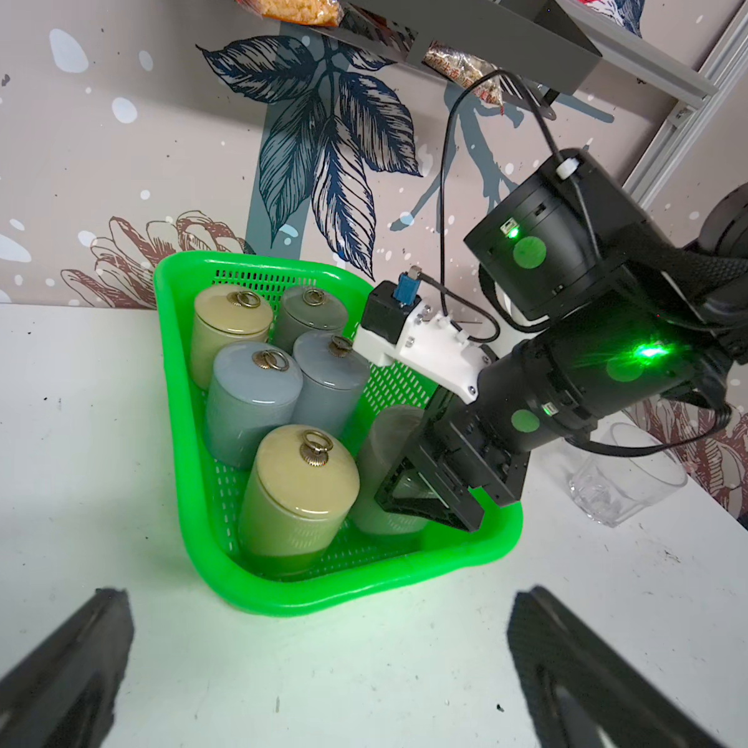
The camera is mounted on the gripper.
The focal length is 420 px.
<question>If you push the grey tea canister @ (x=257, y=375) sideways from its right side, as seen from the camera, does it move away from the gripper or toward the gripper?</question>
<answer>Away from the gripper.</answer>
<question>If I poke the grey tea canister on its right side, will it slide toward the centre of the photo?</question>
<answer>No.</answer>
